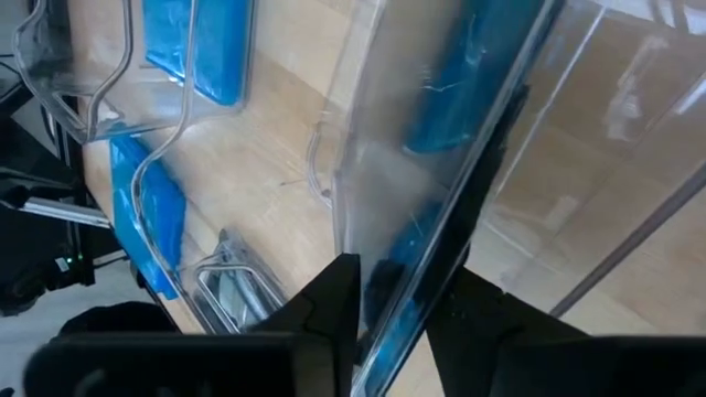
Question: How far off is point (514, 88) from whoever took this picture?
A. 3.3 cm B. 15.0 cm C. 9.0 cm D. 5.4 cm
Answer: B.

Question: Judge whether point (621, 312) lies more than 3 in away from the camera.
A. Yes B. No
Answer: A.

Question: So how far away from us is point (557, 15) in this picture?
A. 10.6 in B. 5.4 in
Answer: B.

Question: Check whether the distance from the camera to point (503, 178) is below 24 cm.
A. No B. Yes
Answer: B.

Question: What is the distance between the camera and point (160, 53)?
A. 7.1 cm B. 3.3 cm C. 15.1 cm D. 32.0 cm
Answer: D.

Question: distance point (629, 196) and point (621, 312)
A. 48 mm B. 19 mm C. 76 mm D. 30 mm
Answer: A.

